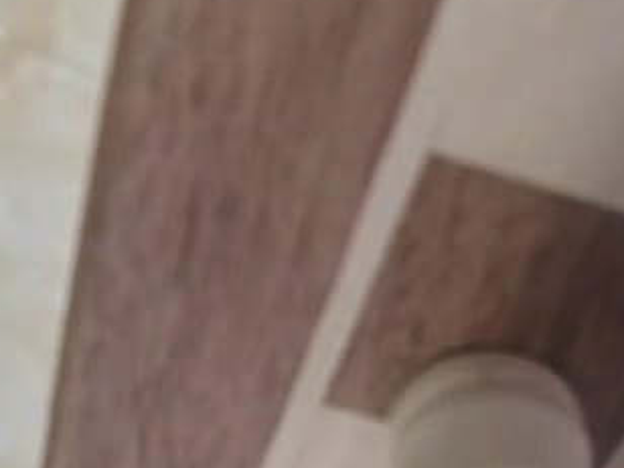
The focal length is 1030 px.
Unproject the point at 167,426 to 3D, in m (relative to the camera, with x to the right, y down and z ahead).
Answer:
(-0.015, 0.020, 0.104)

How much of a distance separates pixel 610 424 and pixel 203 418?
0.132 feet

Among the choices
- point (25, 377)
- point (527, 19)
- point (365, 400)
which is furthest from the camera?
point (25, 377)

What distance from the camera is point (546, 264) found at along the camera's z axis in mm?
86

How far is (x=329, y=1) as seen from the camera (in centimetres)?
7.4

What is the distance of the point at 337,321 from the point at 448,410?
0.042 feet

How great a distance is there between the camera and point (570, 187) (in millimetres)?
81

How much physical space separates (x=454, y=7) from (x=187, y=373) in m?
0.045

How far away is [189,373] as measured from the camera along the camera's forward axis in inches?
3.88

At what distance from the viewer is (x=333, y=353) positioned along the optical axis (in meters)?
0.095

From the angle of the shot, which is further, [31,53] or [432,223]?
[31,53]

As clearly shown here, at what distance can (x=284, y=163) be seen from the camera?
8.3 cm

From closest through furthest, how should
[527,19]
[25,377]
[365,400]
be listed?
[527,19], [365,400], [25,377]

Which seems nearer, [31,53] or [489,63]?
[489,63]

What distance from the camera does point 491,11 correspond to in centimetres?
7.3

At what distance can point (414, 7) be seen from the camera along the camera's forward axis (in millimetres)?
74

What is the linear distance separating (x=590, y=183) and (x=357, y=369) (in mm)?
29

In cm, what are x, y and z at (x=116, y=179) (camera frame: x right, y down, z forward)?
(-1.6, -0.5, 8.6)

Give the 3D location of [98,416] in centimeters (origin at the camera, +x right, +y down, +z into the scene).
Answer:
(-2.2, 1.9, 10.4)

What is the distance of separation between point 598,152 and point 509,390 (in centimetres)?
2.3

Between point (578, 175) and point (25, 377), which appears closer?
point (578, 175)

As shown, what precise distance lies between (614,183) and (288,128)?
26 millimetres

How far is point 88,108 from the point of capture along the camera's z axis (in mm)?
110
